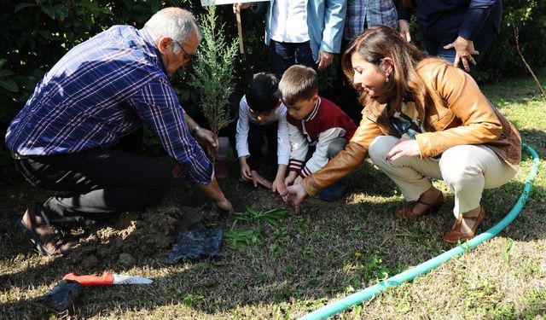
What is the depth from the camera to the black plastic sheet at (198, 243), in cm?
309.4
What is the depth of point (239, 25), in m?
3.820
